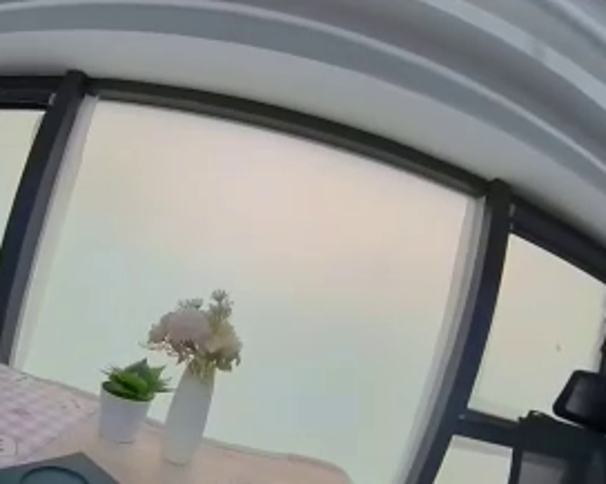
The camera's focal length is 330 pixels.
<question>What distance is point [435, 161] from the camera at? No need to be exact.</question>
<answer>Its depth is about 131cm.</answer>
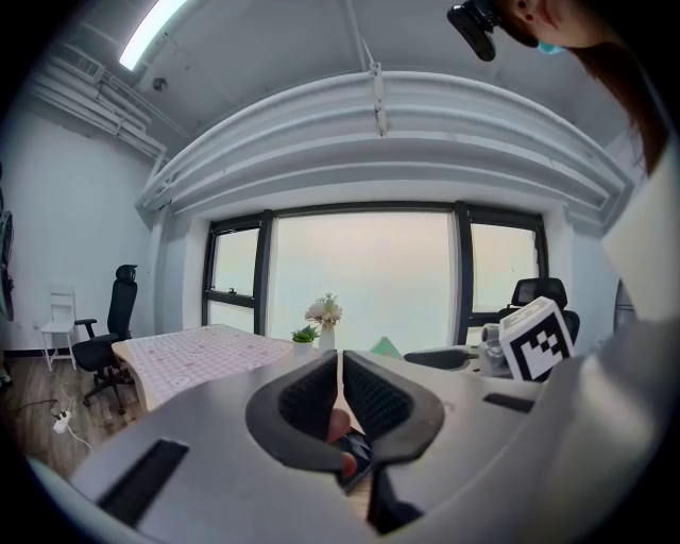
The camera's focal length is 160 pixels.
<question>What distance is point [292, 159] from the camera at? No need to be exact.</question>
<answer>Its depth is about 105cm.</answer>
